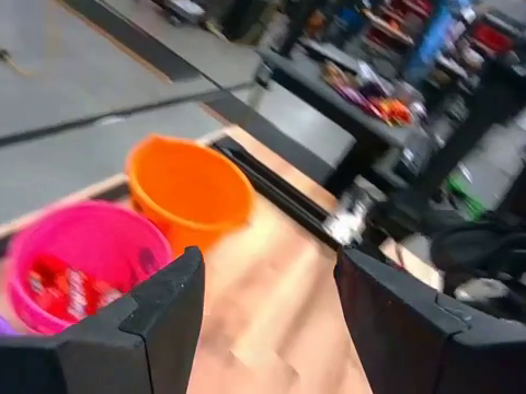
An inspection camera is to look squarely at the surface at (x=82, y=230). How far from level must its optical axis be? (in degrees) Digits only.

14

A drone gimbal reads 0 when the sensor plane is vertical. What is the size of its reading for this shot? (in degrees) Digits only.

34

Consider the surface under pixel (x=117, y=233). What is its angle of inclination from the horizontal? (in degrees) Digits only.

78

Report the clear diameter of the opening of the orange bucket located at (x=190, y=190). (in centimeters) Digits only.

15.4

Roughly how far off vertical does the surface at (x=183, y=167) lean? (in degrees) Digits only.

14

